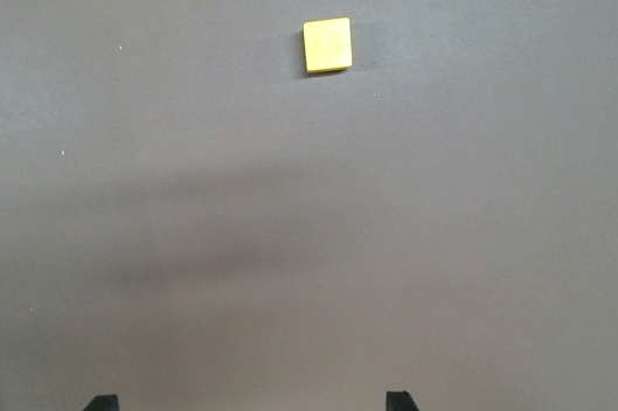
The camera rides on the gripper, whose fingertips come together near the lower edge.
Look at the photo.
Quick sanity check: is the block near (328, 49) closer than 0.2 m to the end effector tips? Return a boolean. -> False
